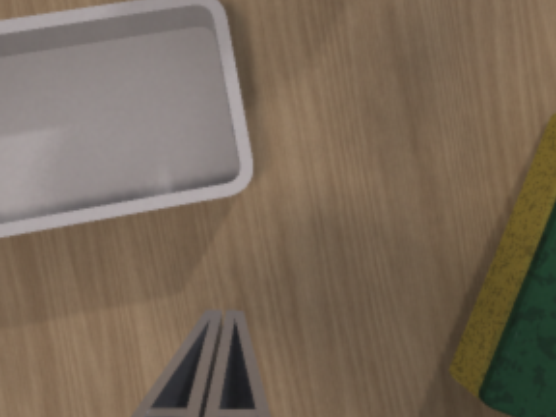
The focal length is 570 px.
The spot at pixel (139, 244) is how far from the spot at pixel (72, 141)? Use centimeters.
Around 3.9 centimeters
What depth would a depth sensor at the camera report for the spot at pixel (72, 141)? Use centimeters.
Around 18.2 centimeters
I want to know how far the spot at pixel (139, 244) is from the camera. Use centimeters.
Around 18.8 centimeters
In this picture, how far from the camera is the tray near (74, 116)? Use centimeters.
Around 18.2 centimeters
